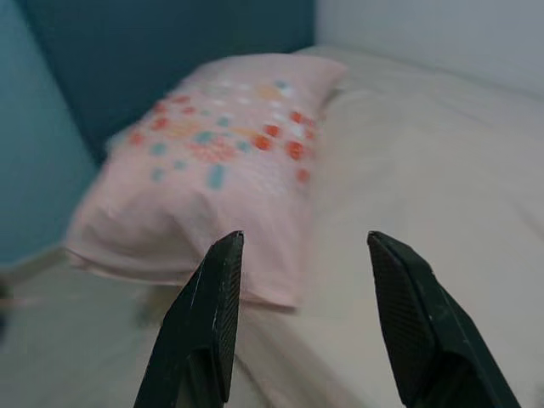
Seen from the camera, pixel (462,70) lies at a depth of 937 millimeters.
From where the picture was taken, pixel (265,98) is about 608 millimeters away.
The estimated depth of pixel (220,318) from the camera is 75 millimeters.
The nearer to the camera, of pixel (425,86) and pixel (521,204), is pixel (521,204).
The distance from the camera to pixel (155,254) is 528 millimeters.
